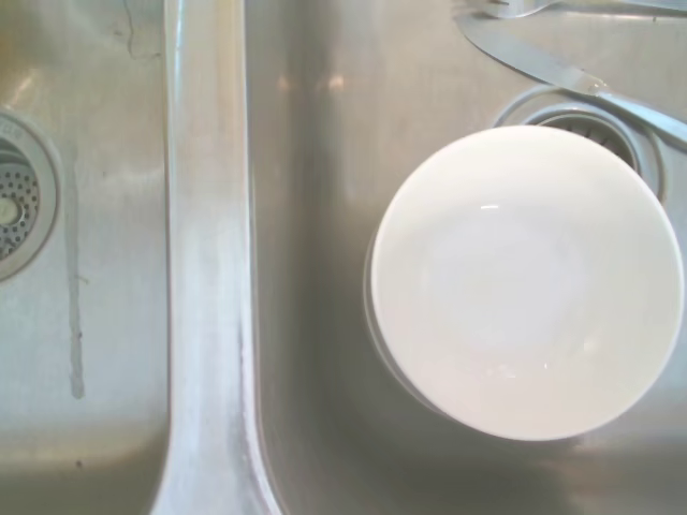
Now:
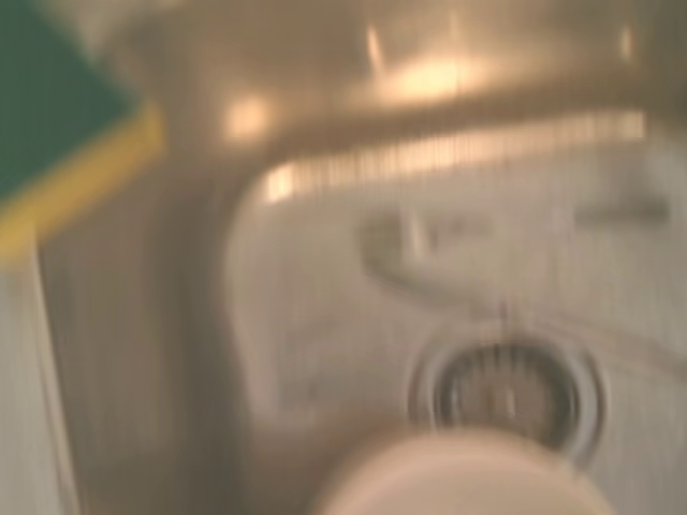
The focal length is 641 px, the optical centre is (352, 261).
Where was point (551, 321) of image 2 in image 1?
[630, 89]
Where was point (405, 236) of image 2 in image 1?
out of view
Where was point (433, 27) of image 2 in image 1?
out of view
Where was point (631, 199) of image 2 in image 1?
out of view
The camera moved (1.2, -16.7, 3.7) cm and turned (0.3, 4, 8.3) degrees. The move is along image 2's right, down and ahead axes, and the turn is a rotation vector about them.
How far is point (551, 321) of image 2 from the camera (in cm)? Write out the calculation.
Same point in image 1: (630, 89)
Lens distortion: small
Corrected for the turn = (630, 89) rotated by (-0.3, -4, -8.3) degrees = (552, 63)
Parallax in y = 63 - 321 = -258 px
Pixels from centre = 63 - 261 = -198 px
Depth = (focal length · move down - pixels from centre · move ahead) / parallax = (641 · (-16.7) - (-198) · 3.7) / (-258) = (-10704.7 - (-732.6)) / (-258) = -9972.1 / (-258) = 38.7 cm
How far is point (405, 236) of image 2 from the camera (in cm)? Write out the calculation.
Same point in image 1: out of view, so can't triangulate
Estimated depth ≈ 38.8 cm
